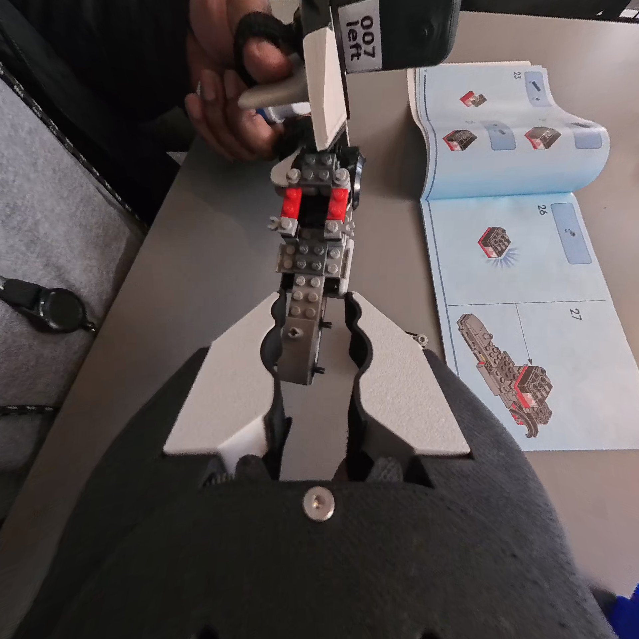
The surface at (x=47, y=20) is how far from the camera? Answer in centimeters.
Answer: roughly 21.3 centimeters
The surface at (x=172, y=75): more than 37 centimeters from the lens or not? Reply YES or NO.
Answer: NO
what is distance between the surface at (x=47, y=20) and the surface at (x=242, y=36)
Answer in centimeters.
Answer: roughly 20.5 centimeters
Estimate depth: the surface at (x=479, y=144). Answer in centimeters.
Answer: roughly 20.9 centimeters
